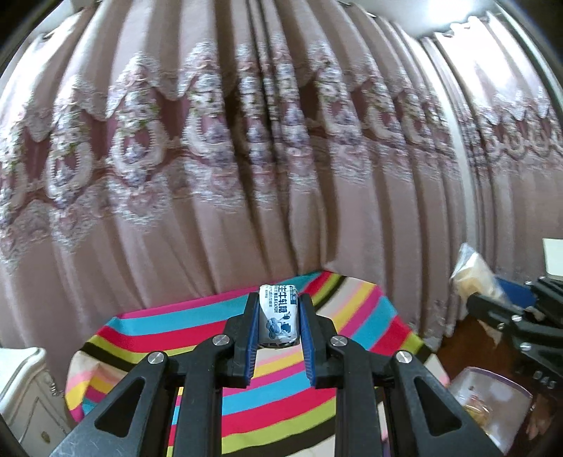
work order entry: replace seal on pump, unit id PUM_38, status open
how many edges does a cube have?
a cube has 12 edges.

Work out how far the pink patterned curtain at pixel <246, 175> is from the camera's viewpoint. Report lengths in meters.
0.654

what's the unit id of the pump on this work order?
the pump's unit id is PUM_38.

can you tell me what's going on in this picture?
a black gripper holds a small white and blue wrapped item in front of a brightly striped cloth, with tall patterned curtains behind it and part of another robot arm on the right.

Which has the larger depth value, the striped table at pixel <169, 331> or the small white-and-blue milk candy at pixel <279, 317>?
striped table

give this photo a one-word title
grip

